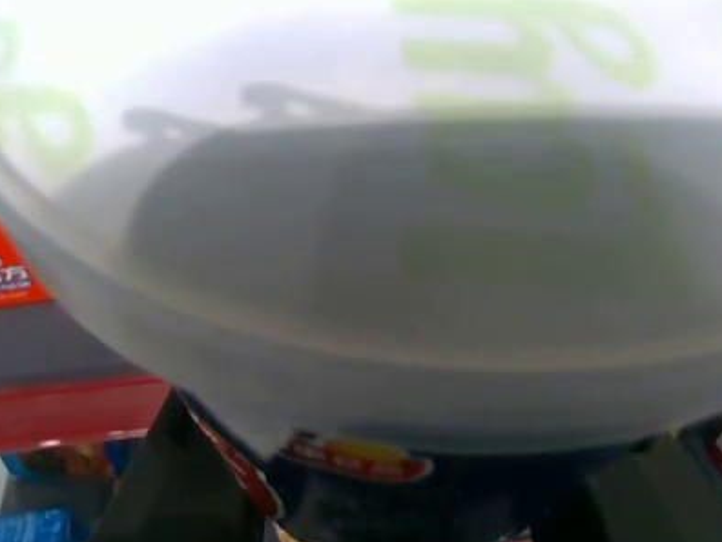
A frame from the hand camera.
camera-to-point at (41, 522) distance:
58 cm
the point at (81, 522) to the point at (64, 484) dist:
6 cm
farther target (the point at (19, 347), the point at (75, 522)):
the point at (75, 522)
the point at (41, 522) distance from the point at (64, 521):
2 cm
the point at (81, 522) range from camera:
65 cm
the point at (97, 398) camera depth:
35 cm
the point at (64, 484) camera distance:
69 cm
